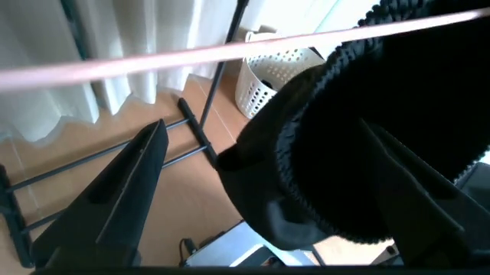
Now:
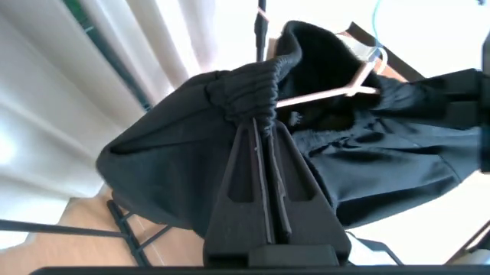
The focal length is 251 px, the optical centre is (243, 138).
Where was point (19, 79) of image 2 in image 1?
out of view
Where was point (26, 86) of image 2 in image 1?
out of view
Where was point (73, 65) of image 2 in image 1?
out of view
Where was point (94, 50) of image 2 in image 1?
out of view
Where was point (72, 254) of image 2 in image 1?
out of view
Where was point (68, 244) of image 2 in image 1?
out of view
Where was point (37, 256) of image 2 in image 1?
out of view
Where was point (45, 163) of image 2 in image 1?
out of view
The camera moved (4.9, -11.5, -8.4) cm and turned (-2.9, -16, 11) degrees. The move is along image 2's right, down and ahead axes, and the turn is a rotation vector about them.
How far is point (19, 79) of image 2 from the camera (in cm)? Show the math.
Match in image 1: out of view, so can't triangulate
Depth by eye ≈ 62.2 cm
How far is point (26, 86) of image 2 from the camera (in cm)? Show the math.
Match in image 1: out of view, so can't triangulate
Depth by eye ≈ 64.3 cm
